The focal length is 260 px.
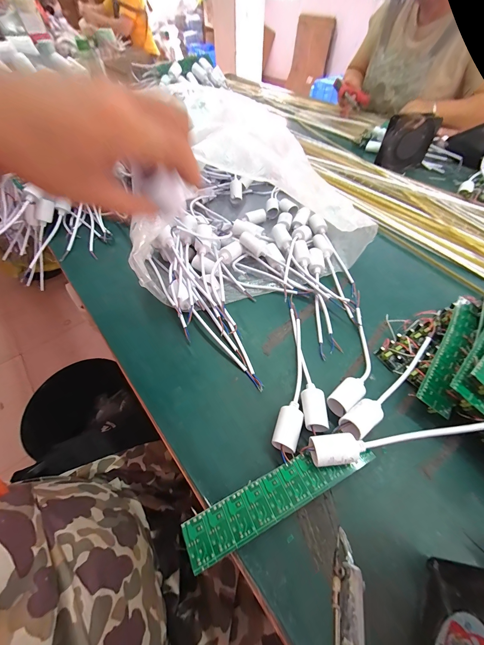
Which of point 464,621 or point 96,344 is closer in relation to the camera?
point 464,621

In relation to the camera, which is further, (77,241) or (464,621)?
(77,241)

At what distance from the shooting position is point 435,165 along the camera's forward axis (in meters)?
0.745

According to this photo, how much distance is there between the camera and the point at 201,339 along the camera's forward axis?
373 millimetres

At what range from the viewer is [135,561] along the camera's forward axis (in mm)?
281

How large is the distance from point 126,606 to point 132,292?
0.411 metres

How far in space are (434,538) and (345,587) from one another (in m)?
0.148

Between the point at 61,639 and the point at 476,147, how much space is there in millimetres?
1231

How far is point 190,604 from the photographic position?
333mm

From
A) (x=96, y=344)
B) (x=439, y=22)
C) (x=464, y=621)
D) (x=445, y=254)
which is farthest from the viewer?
(x=96, y=344)

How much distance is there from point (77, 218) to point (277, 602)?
695mm

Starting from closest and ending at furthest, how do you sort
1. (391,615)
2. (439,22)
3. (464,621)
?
(464,621) → (391,615) → (439,22)

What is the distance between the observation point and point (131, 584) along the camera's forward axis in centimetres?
26.2

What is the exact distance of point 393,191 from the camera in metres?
0.623

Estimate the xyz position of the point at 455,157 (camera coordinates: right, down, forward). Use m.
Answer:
(0.647, -0.501, 0.776)

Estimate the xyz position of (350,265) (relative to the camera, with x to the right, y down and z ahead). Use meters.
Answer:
(0.198, -0.103, 0.466)

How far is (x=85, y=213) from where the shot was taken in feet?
1.908

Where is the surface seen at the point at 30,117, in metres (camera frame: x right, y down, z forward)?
(-0.114, -0.111, 0.138)

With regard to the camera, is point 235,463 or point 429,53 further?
point 429,53

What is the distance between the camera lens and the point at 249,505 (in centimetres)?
24.9

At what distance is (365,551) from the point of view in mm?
245

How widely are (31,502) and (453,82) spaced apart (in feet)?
4.784

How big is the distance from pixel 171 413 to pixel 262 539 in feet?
0.530
